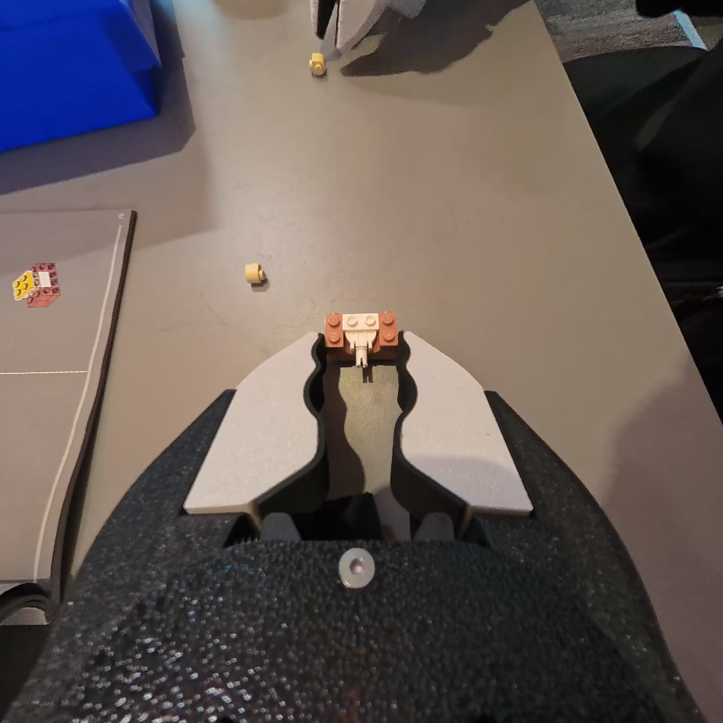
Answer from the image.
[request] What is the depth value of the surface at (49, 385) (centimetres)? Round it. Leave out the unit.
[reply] 15
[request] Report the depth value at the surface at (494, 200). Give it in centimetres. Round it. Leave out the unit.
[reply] 17
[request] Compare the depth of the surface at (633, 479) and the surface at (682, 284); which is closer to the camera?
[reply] surface at (633, 479)
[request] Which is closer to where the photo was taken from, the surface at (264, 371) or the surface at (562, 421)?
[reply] surface at (264, 371)
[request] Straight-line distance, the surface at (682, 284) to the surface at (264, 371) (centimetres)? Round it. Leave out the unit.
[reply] 22
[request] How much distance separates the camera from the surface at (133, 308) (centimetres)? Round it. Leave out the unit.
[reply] 16
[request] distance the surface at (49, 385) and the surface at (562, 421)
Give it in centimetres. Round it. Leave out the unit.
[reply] 24
